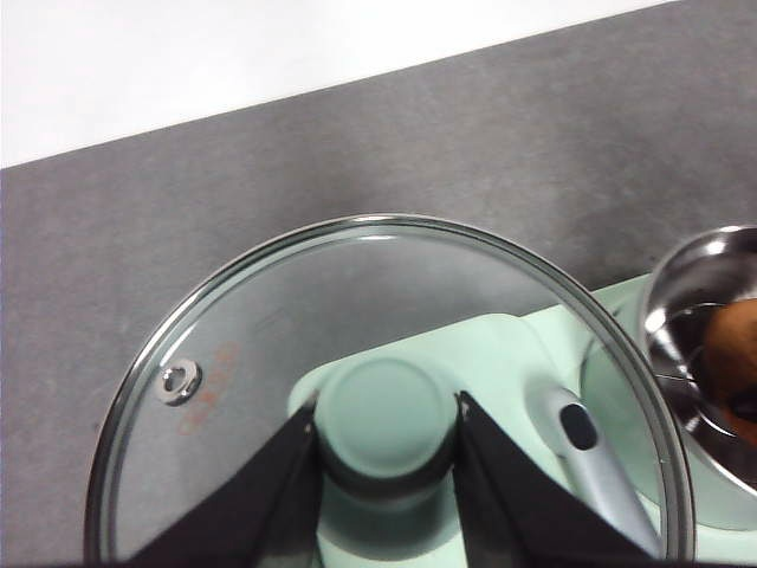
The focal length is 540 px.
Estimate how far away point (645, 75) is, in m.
0.556
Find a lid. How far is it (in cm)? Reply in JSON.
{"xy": [358, 310], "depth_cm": 18.1}
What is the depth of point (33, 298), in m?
0.442
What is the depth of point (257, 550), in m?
0.076
